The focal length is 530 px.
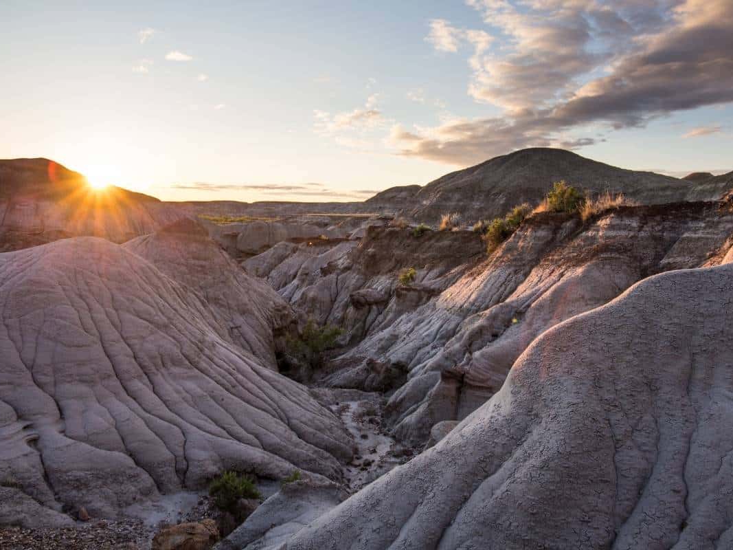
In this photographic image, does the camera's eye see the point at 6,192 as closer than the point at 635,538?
No

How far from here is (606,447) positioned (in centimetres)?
608

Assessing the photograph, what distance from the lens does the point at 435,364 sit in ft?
55.5

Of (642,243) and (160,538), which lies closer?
(160,538)

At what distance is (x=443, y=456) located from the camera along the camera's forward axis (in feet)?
22.2

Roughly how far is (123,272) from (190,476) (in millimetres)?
7747

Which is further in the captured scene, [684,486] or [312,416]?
[312,416]

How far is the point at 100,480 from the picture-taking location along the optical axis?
32.6ft

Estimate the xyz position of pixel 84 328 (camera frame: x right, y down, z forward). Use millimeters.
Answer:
(-7219, 1384, 13382)

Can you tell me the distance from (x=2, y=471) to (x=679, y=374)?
36.1 ft

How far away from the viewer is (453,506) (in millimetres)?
6108

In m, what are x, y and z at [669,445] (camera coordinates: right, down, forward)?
(3.48, 1.96, 6.12)

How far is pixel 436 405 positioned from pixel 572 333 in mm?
7754

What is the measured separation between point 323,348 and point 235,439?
40.8 feet

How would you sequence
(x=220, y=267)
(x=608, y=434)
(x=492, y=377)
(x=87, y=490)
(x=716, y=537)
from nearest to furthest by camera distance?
(x=716, y=537)
(x=608, y=434)
(x=87, y=490)
(x=492, y=377)
(x=220, y=267)

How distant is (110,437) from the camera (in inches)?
434

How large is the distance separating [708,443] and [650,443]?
1.89 ft

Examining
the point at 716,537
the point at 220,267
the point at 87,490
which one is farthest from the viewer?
the point at 220,267

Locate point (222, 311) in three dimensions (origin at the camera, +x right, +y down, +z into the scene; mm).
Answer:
(-6264, 1598, 22767)

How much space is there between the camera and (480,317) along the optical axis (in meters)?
17.3

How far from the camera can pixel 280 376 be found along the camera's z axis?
17202mm

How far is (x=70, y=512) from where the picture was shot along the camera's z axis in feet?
30.0

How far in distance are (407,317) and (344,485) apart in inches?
470
